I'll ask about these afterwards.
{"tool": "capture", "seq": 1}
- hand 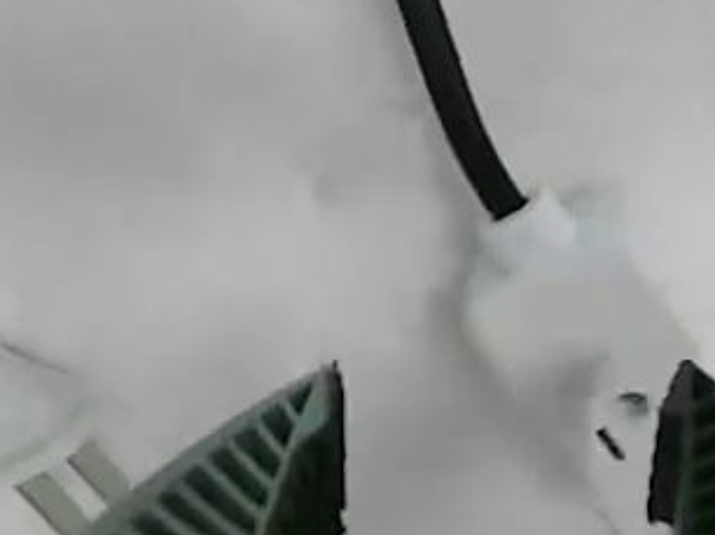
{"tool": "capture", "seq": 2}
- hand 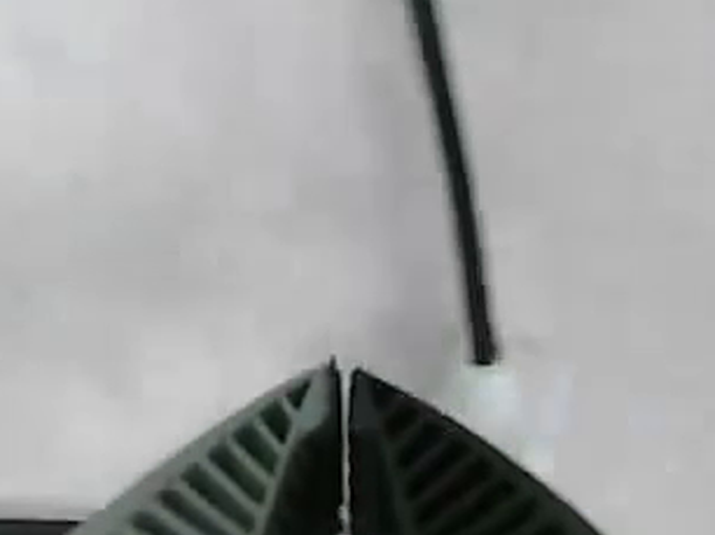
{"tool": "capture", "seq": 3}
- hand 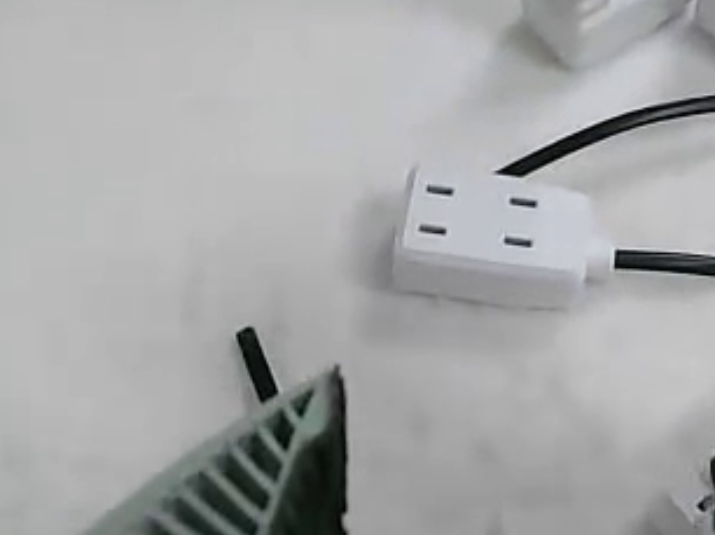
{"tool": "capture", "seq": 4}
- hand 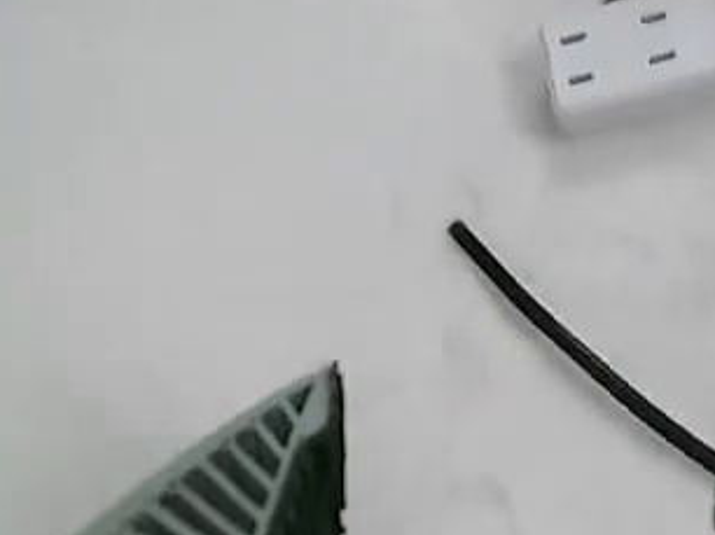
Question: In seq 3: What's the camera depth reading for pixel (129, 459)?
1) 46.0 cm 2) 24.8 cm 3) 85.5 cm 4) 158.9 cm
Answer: 2

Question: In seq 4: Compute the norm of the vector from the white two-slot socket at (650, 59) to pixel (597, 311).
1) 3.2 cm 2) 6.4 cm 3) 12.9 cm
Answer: 2

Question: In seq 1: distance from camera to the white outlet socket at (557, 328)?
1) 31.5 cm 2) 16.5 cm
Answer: 2

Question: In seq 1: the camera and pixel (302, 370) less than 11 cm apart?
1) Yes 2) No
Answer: 2

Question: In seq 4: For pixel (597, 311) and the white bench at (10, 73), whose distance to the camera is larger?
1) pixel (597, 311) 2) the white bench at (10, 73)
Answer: 2

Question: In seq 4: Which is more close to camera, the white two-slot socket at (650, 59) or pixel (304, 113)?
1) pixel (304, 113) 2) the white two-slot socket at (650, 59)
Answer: 2

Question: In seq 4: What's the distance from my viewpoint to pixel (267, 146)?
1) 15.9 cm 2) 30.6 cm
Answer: 2

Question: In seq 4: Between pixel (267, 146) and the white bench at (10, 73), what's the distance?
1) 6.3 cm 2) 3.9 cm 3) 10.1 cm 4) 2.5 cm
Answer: 3

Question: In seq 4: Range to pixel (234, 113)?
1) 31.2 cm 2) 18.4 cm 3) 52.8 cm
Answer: 1

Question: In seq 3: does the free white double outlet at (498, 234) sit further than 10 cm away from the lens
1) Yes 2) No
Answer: 1

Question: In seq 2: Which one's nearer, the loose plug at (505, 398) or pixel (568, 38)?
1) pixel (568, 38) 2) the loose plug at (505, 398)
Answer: 1

